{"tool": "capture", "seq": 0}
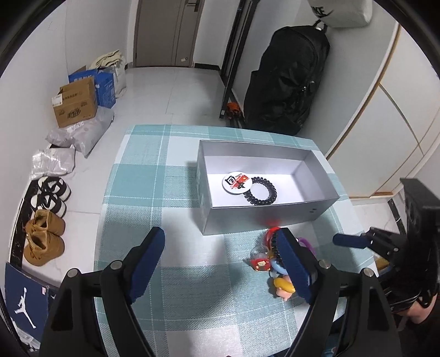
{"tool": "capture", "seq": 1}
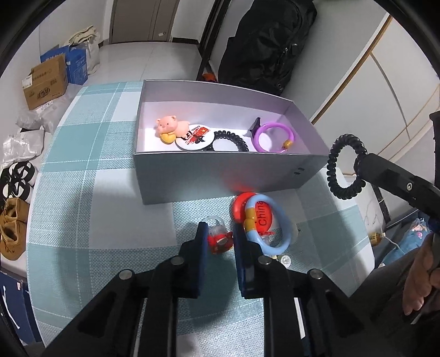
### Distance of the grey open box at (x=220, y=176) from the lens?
About 122 millimeters

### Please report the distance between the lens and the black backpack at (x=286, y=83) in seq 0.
About 395 millimeters

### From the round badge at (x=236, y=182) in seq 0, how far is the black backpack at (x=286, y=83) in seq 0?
About 377 millimeters

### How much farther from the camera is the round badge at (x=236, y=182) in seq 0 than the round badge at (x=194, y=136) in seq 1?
65 millimeters

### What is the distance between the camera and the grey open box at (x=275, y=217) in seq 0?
About 186 millimeters

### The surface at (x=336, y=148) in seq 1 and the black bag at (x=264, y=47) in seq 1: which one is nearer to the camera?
The surface at (x=336, y=148) in seq 1

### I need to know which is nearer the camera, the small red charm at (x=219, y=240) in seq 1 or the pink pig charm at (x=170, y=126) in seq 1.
The small red charm

